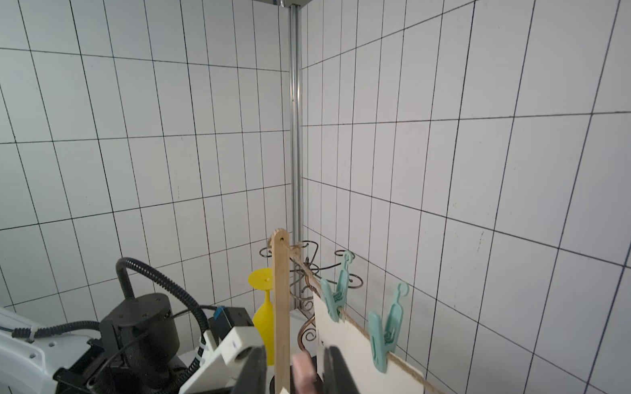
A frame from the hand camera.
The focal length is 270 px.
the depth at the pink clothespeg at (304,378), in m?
0.077 meters
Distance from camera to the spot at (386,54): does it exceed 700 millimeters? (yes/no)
no
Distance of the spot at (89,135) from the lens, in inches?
23.3 inches
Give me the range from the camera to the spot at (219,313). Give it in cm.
26.4 centimeters
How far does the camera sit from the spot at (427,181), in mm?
538 millimeters
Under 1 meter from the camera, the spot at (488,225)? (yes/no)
yes
